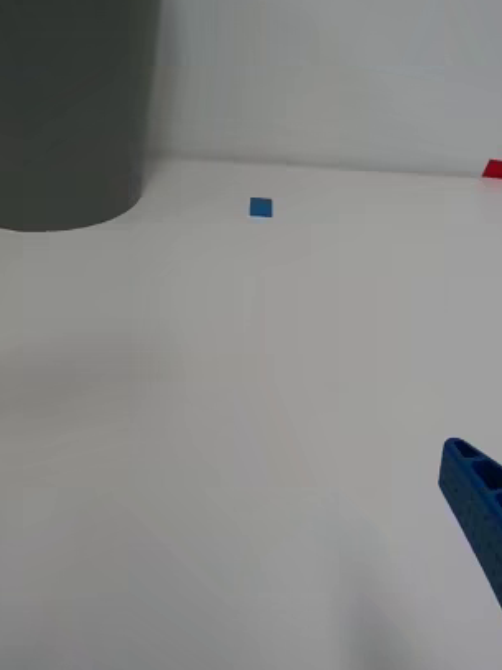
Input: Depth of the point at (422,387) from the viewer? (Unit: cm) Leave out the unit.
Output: 36.5
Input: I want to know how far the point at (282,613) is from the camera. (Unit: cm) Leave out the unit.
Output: 24.7
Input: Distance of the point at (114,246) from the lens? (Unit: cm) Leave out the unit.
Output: 46.8
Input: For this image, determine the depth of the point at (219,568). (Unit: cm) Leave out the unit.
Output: 25.9
